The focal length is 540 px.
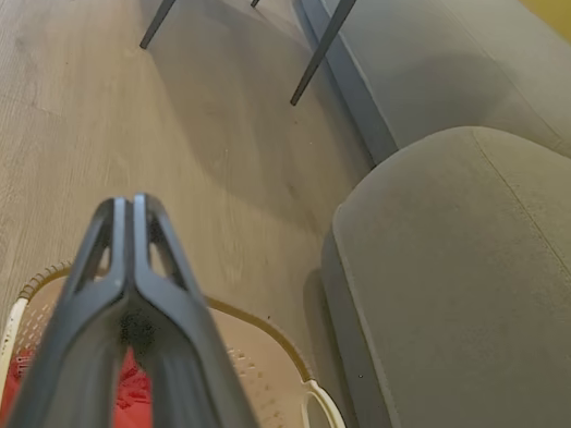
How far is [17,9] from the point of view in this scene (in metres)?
0.908

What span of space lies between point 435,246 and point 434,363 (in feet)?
0.413

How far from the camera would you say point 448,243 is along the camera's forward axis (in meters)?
0.658

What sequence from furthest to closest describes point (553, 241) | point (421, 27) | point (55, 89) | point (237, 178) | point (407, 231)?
1. point (421, 27)
2. point (237, 178)
3. point (55, 89)
4. point (407, 231)
5. point (553, 241)

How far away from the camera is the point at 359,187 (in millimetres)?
803

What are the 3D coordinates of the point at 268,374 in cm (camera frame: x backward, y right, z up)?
(-56.7, -2.0, -15.8)

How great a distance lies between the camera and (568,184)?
2.254ft

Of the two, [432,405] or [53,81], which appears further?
[53,81]

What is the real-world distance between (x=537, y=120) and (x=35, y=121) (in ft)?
2.646

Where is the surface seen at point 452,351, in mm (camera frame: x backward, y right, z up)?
(-615, 161, -135)

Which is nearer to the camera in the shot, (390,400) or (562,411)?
(562,411)

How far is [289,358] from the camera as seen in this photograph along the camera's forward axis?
0.558 metres

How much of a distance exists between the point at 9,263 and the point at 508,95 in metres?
0.851

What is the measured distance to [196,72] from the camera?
3.685 ft

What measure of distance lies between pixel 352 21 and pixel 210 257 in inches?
34.84

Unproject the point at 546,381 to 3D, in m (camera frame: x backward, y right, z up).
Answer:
(-0.546, 0.217, -0.141)

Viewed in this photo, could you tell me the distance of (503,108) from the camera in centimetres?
99.9

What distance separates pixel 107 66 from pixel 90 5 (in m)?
0.217

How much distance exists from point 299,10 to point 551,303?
138.7cm

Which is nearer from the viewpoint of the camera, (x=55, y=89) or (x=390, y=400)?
(x=390, y=400)

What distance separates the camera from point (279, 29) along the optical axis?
152.9 cm

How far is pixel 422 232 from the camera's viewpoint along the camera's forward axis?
68.9 centimetres

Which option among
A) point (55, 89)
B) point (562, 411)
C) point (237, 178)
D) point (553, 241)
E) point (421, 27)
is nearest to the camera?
point (562, 411)
